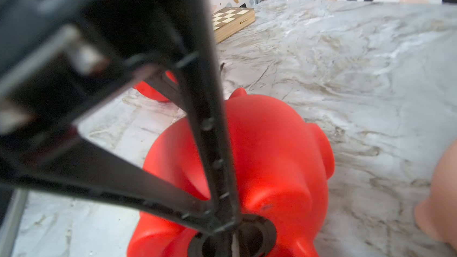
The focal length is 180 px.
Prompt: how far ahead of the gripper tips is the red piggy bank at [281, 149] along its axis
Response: 0.6 centimeters

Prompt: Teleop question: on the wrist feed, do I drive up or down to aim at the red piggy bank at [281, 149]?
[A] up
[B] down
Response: A

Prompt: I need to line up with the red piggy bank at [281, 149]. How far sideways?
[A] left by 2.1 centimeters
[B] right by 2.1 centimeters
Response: B

